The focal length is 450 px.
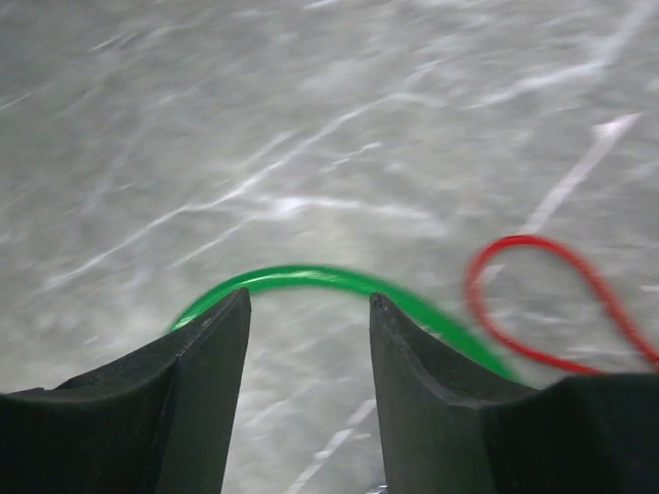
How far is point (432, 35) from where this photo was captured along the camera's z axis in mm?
274

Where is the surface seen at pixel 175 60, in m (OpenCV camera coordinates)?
(-0.102, -0.123, 0.291)

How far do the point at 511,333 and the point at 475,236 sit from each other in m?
0.058

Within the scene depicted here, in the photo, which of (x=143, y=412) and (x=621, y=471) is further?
(x=143, y=412)

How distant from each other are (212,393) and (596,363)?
0.223 meters

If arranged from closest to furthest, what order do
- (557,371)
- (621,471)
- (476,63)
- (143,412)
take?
(621,471) → (143,412) → (557,371) → (476,63)

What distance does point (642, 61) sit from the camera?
10.15 inches

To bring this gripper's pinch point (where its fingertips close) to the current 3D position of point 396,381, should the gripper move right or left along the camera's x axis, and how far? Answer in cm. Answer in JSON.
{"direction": "right", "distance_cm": 2.1}

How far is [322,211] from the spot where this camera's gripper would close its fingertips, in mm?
125

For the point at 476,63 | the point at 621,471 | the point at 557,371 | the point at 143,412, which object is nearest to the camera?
the point at 621,471

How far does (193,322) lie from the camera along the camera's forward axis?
110mm

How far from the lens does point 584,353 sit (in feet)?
0.797

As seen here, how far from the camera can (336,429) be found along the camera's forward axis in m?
0.253

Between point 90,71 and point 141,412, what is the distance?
1.004 feet

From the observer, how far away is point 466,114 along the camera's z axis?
0.265 meters

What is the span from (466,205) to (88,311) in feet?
0.790

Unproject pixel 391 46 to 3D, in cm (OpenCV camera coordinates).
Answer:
(3.8, -12.4, 27.6)

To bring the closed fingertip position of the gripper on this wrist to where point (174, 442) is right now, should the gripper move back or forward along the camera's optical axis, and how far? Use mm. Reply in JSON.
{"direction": "back", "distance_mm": 72}

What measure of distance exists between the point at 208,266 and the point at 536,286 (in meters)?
0.191

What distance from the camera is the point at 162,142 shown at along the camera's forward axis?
0.937 ft

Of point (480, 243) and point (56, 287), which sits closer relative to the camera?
point (480, 243)

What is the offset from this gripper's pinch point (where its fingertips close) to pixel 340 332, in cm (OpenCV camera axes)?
(1.4, 3.2, 11.0)

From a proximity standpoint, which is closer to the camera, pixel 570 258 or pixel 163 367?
pixel 163 367

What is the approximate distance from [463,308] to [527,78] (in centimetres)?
14.1

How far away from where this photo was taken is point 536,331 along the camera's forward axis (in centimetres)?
24.7

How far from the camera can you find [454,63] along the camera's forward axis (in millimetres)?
270

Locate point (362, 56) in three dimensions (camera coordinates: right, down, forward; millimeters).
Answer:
(21, -119, 277)
